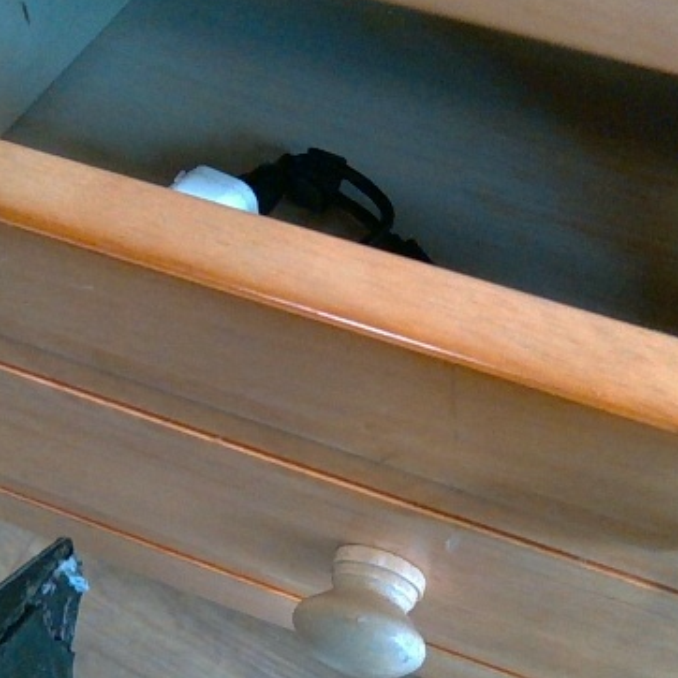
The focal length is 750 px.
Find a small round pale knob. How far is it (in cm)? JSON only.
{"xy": [356, 628], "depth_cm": 12.4}
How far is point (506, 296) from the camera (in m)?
0.087
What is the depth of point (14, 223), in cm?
9.1
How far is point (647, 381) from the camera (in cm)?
8.2
